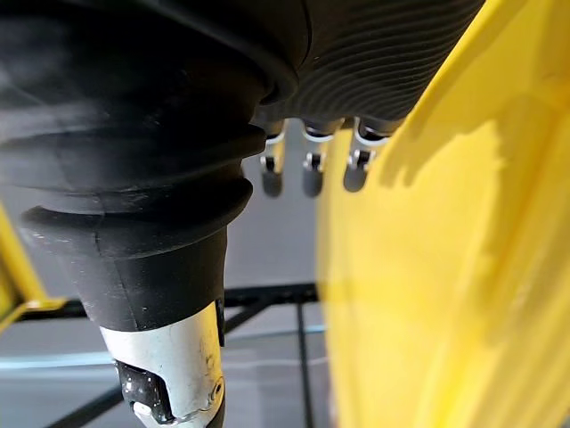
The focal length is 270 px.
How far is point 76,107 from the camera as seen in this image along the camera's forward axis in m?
0.04

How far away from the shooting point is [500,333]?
5.68 inches

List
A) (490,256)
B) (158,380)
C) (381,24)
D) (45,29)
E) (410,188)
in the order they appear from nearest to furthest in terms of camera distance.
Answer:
1. (45,29)
2. (381,24)
3. (158,380)
4. (490,256)
5. (410,188)

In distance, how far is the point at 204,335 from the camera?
0.08 metres

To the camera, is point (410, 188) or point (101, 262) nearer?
point (101, 262)

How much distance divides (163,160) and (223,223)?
0.067 ft

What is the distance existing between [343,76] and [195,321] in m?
0.08

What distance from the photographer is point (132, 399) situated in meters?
0.09

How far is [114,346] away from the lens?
78 mm

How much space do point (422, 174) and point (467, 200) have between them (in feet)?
0.12

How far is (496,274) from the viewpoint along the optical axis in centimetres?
13.7

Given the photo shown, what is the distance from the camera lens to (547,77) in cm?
9.9

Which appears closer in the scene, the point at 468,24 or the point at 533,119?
the point at 468,24

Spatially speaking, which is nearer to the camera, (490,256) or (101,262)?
(101,262)

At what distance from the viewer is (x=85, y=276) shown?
0.210ft

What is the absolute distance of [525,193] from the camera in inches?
4.57

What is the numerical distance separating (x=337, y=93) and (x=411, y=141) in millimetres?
122

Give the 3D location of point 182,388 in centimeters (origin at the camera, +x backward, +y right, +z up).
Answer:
(-8.5, -3.0, -5.1)

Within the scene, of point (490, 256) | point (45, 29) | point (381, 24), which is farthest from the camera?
point (490, 256)

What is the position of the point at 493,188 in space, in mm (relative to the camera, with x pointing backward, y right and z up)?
(-124, 100, 17)

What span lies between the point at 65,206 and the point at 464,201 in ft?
0.55

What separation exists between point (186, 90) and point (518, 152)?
0.13m

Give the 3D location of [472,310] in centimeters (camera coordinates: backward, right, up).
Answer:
(-15.1, 10.9, -4.7)
